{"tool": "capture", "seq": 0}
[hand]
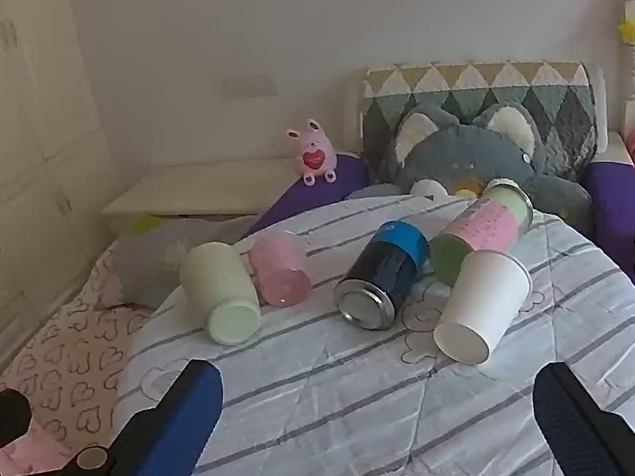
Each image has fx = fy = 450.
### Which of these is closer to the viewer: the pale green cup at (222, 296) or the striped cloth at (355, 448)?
striped cloth

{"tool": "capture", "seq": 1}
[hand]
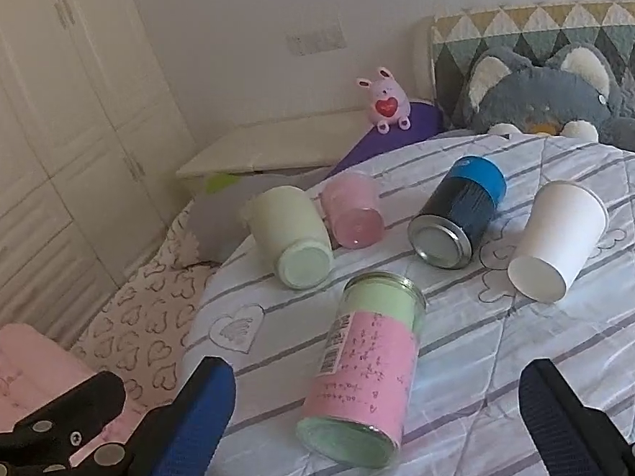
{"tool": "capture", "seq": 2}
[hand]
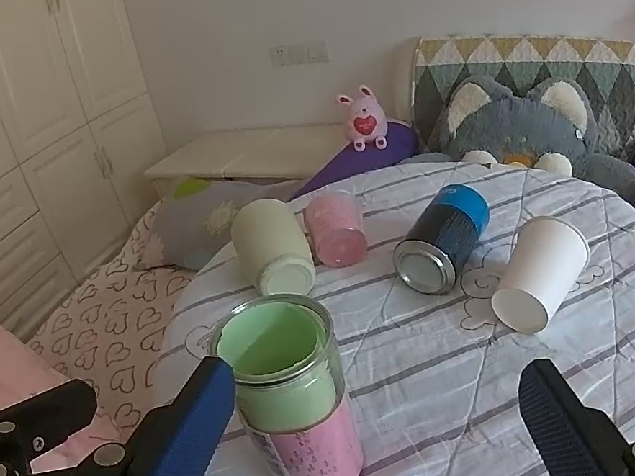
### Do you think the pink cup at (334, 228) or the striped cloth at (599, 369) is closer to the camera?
striped cloth

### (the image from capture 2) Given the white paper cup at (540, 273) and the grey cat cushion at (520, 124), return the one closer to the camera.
white paper cup

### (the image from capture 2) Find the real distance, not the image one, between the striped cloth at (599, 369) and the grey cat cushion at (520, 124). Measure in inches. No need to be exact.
32

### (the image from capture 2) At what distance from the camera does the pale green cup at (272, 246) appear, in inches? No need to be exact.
17

